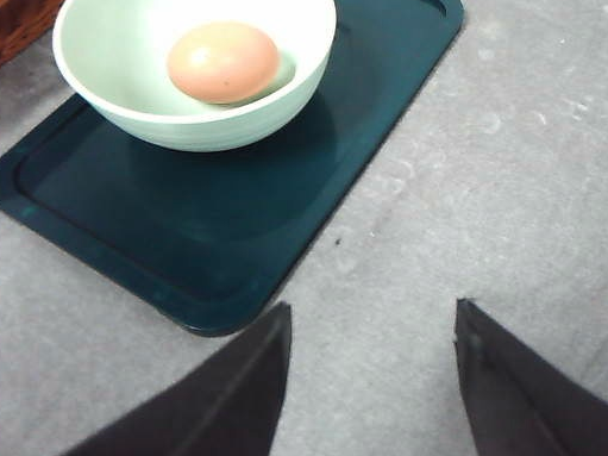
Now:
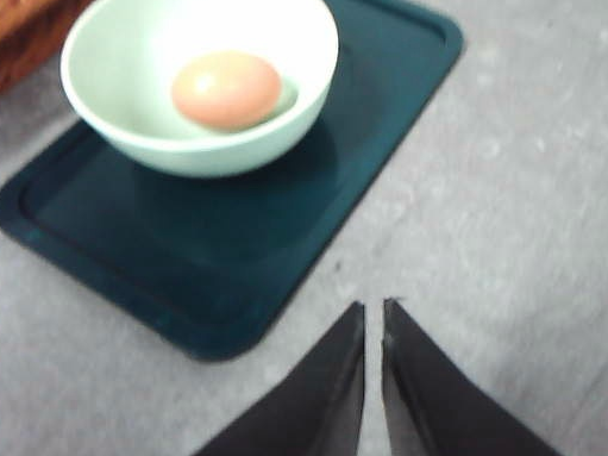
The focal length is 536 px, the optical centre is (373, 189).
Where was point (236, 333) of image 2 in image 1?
[235, 308]
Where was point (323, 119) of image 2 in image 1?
[321, 92]
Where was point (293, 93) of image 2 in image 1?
[291, 66]
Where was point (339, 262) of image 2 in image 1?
[339, 237]
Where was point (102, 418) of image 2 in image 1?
[102, 392]
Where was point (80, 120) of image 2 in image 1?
[75, 95]
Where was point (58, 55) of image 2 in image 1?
[50, 30]
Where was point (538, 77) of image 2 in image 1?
[540, 51]
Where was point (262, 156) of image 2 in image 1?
[260, 129]
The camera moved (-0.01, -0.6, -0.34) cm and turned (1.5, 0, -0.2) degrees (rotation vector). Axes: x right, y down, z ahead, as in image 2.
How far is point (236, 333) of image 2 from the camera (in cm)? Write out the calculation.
Same point in image 1: (235, 308)
Lens distortion: small
Without the rotation = (235, 308) rotated by (-1.5, 0, 0.2) degrees = (234, 322)
Disparity in y = 322 − 333 = -11 px
Pixels from centre = 322 − 189 = 133 px
Depth = (focal length × move down − pixels from centre × move ahead) / disparity = (536 × (-0.6) − 133 × (-0.34)) / (-11) = (-321.6 − (-45.22)) / (-11) = -276.38 / (-11) = 25.1 cm
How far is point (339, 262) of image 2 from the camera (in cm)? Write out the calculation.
Same point in image 1: (339, 237)
Lens distortion: small
Without the rotation = (339, 237) rotated by (-1.5, 0, 0.2) degrees = (339, 251)
Disparity in y = 251 − 262 = -11 px
Pixels from centre = 251 − 189 = 62 px
Depth = (focal length × move down − pixels from centre × move ahead) / disparity = (536 × (-0.6) − 62 × (-0.34)) / (-11) = (-321.6 − (-21.08)) / (-11) = -300.52 / (-11) = 27.3 cm
